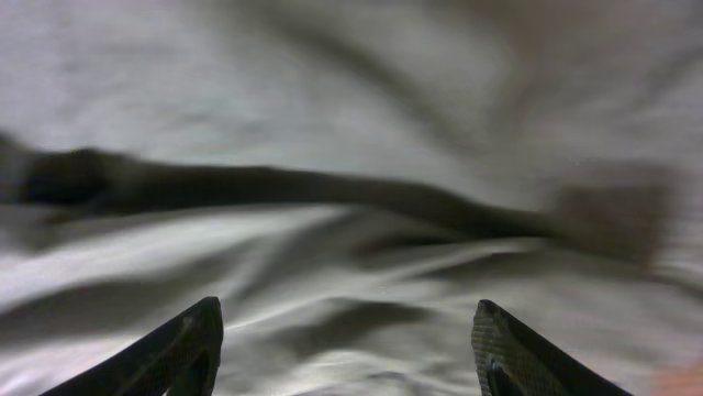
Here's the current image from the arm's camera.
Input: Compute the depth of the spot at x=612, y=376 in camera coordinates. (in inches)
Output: It's 7.2 inches away.
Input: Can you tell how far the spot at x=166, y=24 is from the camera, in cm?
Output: The spot at x=166, y=24 sits about 13.5 centimetres away.
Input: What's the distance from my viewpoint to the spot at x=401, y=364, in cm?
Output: Its depth is about 20.1 centimetres.
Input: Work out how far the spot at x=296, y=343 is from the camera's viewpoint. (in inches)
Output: Depth: 7.9 inches.
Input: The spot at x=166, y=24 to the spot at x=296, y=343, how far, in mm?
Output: Somewhere around 168 millimetres.
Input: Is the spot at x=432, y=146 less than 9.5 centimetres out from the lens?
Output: no
